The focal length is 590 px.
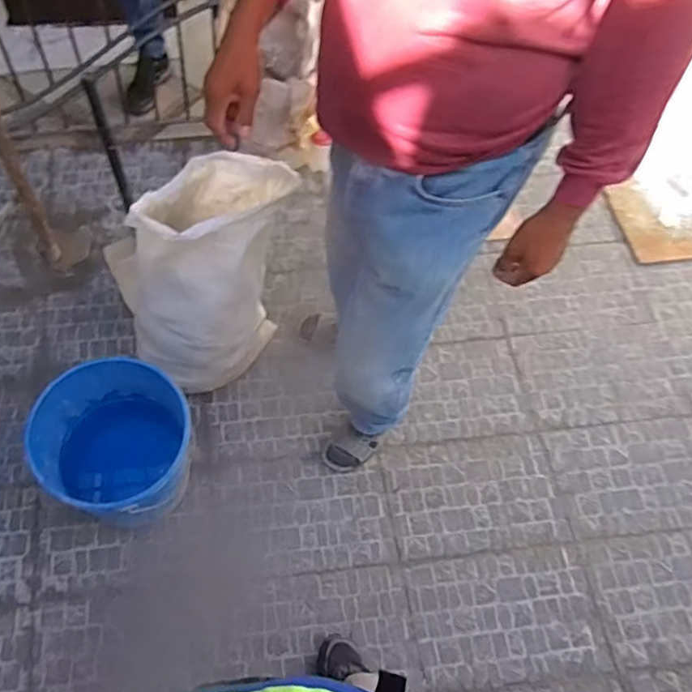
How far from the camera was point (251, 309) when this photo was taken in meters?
1.413

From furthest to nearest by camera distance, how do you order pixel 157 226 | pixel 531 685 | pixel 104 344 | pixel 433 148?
pixel 104 344, pixel 531 685, pixel 157 226, pixel 433 148

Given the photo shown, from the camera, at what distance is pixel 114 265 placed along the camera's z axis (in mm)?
1818

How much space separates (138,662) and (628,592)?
4.056ft

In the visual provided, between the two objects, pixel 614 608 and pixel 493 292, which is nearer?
pixel 614 608

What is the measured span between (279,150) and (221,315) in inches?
29.40

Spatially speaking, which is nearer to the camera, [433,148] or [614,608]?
[433,148]

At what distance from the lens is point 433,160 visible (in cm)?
83.8

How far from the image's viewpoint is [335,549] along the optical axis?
1510mm

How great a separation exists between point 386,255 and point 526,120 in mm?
264

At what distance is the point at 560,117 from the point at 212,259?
2.226 feet

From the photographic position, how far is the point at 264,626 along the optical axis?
1.368 m

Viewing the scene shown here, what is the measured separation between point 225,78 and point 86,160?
148.7 centimetres

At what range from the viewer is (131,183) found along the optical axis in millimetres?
2064

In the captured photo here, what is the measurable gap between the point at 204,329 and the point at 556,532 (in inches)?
41.64

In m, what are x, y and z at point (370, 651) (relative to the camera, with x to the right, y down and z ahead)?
(0.050, 0.740, 1.395)

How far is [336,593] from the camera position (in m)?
1.457

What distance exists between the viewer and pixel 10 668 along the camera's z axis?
48.77 inches

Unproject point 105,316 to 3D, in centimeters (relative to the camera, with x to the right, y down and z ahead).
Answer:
(-75.0, -8.7, 174.8)

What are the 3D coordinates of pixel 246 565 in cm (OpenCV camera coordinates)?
(-26.1, 56.5, 144.9)

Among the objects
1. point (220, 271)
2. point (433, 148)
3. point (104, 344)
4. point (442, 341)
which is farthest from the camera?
point (442, 341)

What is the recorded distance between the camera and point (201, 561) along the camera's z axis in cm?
145.9
